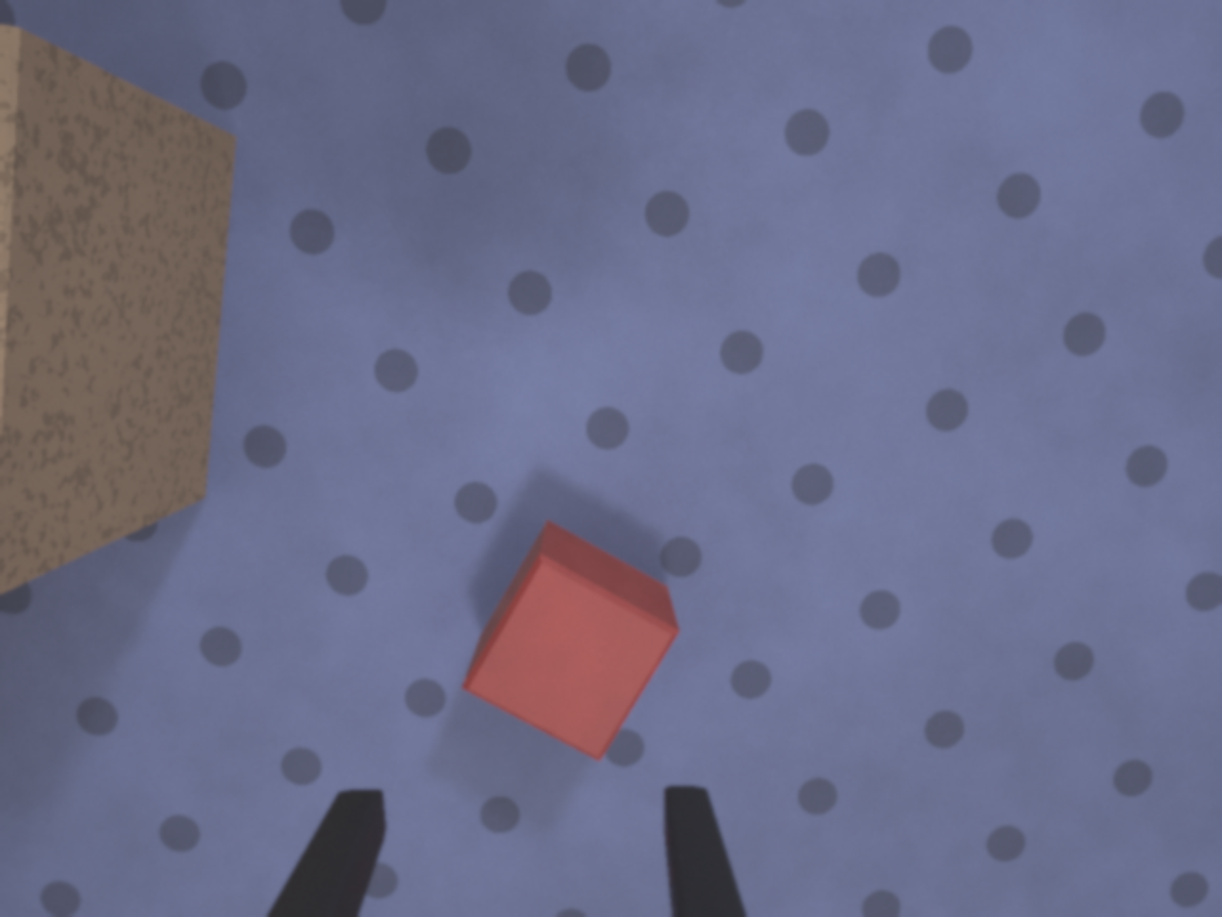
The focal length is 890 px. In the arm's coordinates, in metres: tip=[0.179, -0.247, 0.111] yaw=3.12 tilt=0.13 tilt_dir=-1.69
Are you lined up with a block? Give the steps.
Block: pixel (573, 640)
Where the gripper would land: (564, 526)
Offset right in the image ≈ 0.003 m
Offset up in the image ≈ -0.019 m
Image right, in the arm's axes = (cos(yaw), sin(yaw)) = (cos(3.12), sin(3.12)) = (-1.000, 0.022)
Image up, in the arm's axes = (-sin(yaw), cos(yaw)) = (-0.022, -1.000)
Move = offset right × image right + offset up × image up = 0.003 × (-1.000, 0.022) + (-0.019) × (-0.022, -1.000) = (-0.003, 0.019) m
Target = tip + move = (0.179, -0.247) + (-0.003, 0.019) = (0.176, -0.228) m
Distance to move = √((-0.003)² + 0.019²) = 0.019 m
Lined up (within 0.02 m)? 0.019 < 0.02, so yes
